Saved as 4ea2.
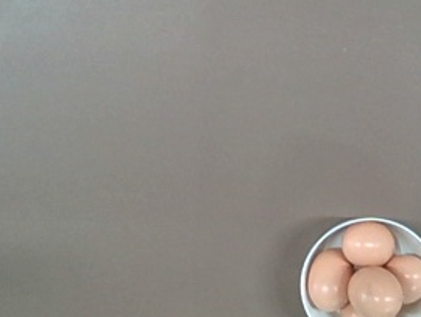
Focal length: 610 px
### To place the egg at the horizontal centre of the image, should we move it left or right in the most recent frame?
left

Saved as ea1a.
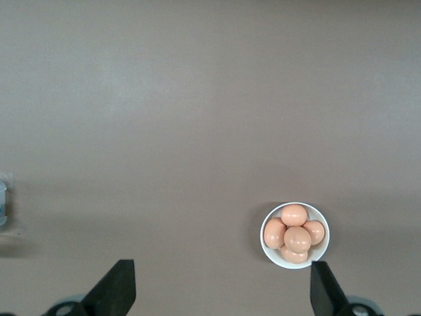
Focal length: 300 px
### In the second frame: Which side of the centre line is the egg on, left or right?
right

